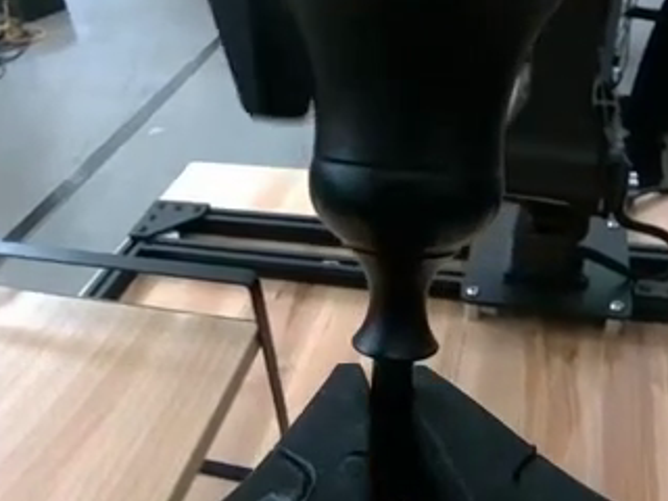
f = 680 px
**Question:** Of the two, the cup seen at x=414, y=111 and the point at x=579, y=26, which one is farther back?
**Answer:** The point at x=579, y=26.

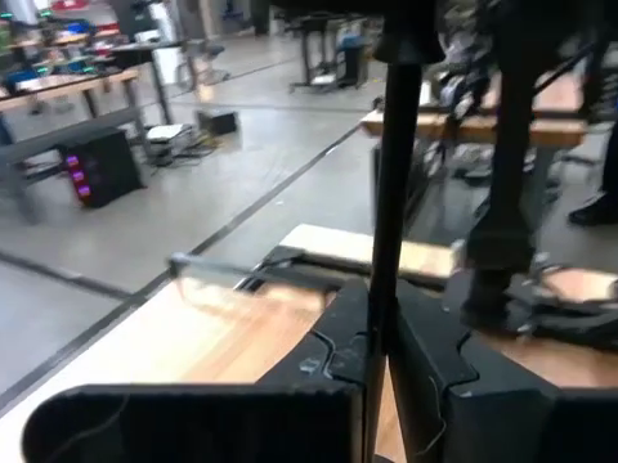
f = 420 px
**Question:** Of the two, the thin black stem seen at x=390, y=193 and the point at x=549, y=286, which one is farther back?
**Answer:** The point at x=549, y=286.

